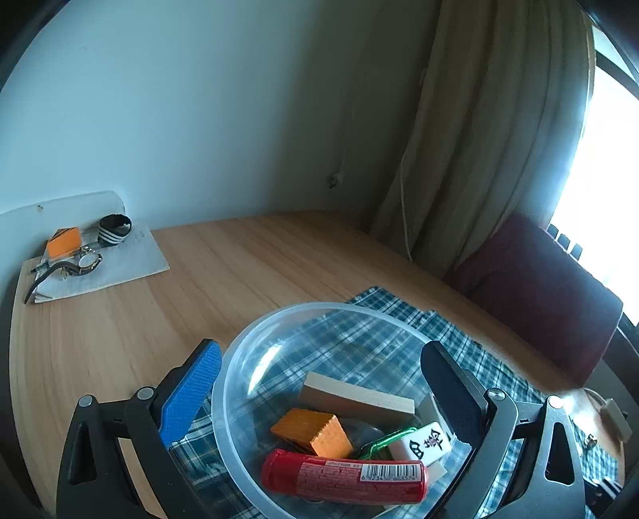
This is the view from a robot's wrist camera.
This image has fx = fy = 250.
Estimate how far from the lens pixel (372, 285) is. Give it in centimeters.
38.4 cm, roughly.
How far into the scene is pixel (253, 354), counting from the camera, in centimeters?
17.5 cm or so.
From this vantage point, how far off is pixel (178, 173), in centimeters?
33.4 cm, roughly.
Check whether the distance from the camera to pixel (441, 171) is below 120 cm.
Yes
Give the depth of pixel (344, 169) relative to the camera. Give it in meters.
0.596 m, roughly.
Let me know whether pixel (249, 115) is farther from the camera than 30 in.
No
